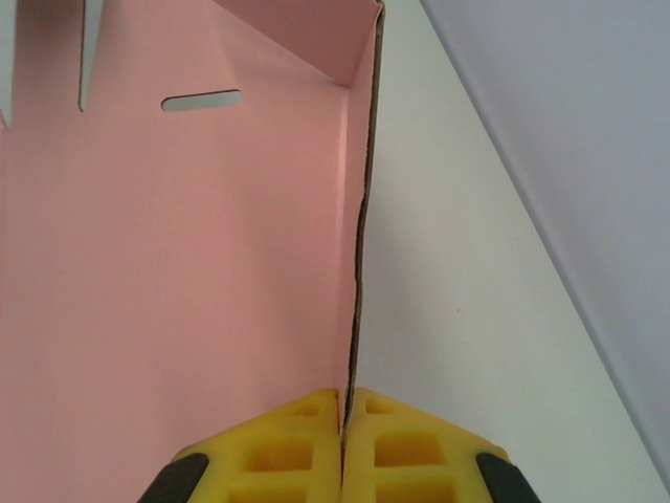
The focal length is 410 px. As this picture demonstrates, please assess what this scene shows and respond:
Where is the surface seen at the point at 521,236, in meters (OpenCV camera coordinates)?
(0.199, -0.016, 0.438)

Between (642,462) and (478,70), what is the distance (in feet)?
1.551

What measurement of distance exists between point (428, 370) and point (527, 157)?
323 mm

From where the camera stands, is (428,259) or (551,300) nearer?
(428,259)

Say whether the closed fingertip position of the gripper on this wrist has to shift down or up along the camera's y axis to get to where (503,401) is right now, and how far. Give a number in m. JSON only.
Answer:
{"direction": "down", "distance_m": 0.089}

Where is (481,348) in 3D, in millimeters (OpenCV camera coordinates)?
(123, 83, 347)

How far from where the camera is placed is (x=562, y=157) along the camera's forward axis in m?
0.474

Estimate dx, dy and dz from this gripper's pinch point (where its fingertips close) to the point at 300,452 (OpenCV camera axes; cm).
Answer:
(-0.7, -0.1, -2.3)

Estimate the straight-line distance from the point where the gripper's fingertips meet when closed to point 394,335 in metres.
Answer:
0.223

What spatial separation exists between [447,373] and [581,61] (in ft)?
1.216

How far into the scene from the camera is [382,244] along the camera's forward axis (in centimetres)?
34.2

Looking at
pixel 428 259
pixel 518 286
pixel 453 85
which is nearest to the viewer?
pixel 428 259

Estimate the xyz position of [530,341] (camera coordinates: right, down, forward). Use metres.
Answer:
(0.180, 0.084, 0.379)

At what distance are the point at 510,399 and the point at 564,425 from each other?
66 mm

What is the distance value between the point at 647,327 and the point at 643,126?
209 mm

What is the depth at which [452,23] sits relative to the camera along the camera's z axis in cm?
55.3

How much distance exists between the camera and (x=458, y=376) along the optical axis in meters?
0.324

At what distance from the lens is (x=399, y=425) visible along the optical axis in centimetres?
7.3

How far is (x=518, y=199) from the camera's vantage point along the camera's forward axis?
1.519 ft

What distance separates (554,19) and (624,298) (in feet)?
1.052

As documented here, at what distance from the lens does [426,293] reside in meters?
0.343

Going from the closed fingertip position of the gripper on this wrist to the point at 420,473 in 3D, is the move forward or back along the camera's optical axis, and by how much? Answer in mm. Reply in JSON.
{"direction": "back", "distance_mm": 34}

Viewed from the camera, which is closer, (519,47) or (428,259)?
(428,259)

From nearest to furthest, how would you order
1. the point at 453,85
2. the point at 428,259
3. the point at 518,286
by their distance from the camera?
1. the point at 428,259
2. the point at 518,286
3. the point at 453,85

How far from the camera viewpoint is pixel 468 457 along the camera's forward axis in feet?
0.206

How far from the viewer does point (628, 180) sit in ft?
1.383

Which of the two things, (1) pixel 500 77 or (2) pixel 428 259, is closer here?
(2) pixel 428 259
